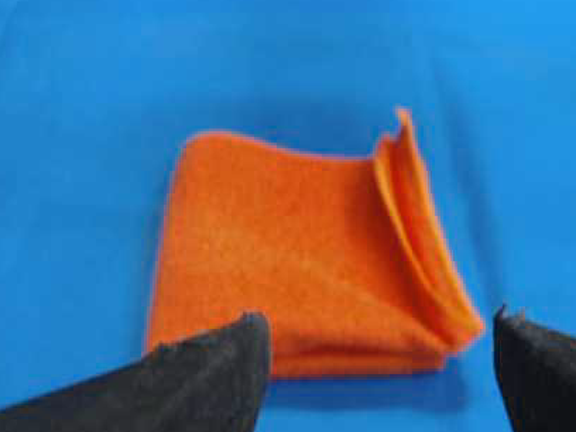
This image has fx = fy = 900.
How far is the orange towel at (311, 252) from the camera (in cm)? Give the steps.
True span ≈ 13.6 cm
Edges: (156, 272), (444, 236)
Span in pixels = √((444 − 156)² + (272 − 236)²) = 290 px
Depth = focal length × true span / span in pixels = 900 × 13.6 / 290 = 42.2 cm
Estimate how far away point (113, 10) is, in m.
0.601
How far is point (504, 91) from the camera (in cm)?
55.9
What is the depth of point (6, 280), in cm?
44.0
